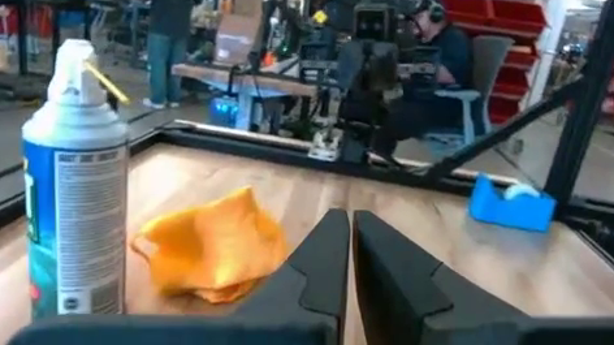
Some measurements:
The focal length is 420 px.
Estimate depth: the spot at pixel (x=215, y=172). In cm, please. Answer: 71.0cm.
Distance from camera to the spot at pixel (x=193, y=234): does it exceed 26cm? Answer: Yes.
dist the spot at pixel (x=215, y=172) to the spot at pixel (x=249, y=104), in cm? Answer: 187.5cm.
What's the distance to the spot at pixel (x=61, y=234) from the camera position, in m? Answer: 0.288m.
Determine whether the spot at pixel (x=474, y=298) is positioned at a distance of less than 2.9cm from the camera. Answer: No.
